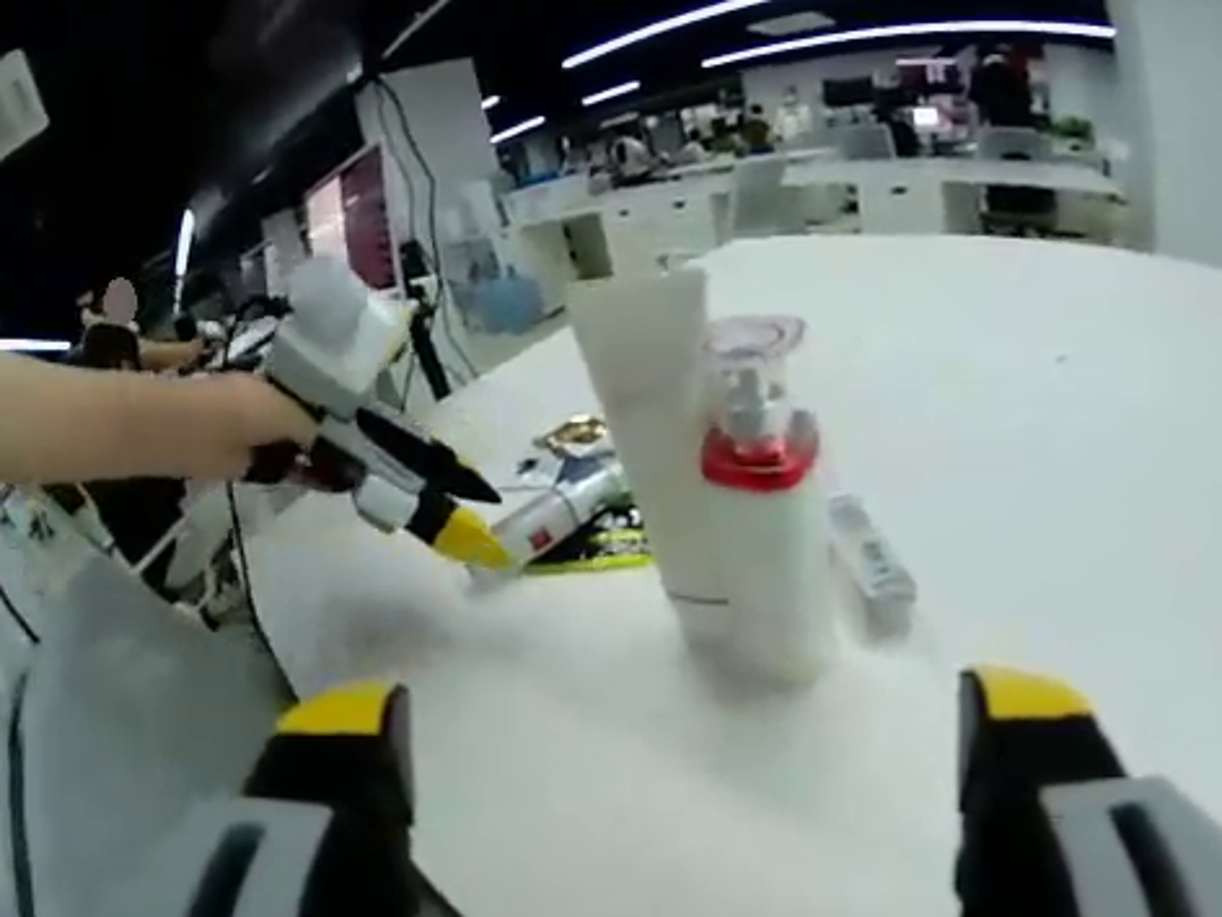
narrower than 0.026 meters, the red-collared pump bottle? no
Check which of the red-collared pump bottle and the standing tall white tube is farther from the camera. the standing tall white tube
